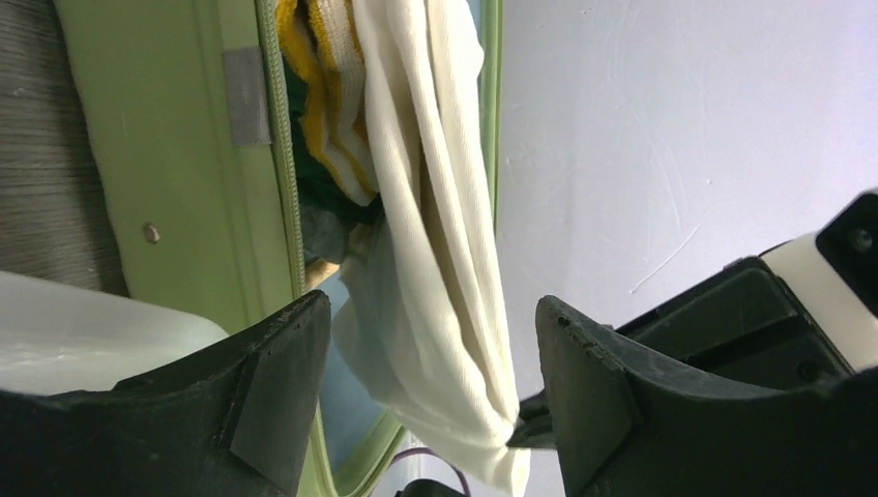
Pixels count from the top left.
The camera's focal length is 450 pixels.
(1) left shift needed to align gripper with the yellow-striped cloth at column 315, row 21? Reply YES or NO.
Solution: YES
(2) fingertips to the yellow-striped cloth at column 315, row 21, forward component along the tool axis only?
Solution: 3.1 inches
